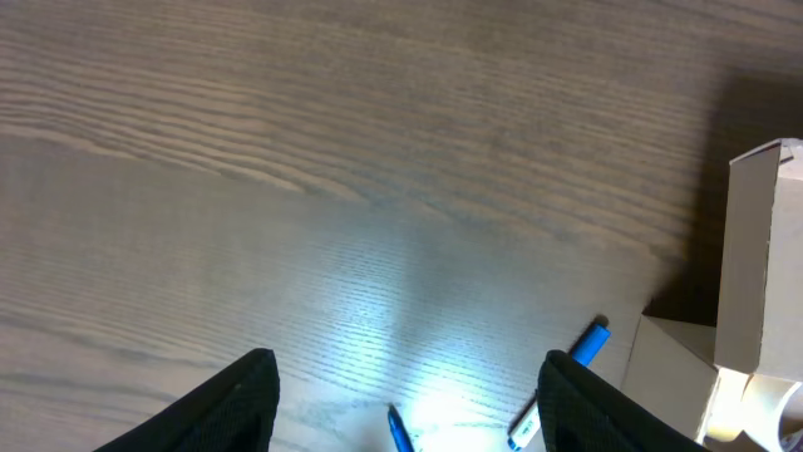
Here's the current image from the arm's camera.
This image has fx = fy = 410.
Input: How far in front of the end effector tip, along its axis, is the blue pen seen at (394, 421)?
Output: 0.194 meters
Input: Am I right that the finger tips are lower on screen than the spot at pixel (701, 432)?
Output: no
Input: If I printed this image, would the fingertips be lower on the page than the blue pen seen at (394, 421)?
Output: no
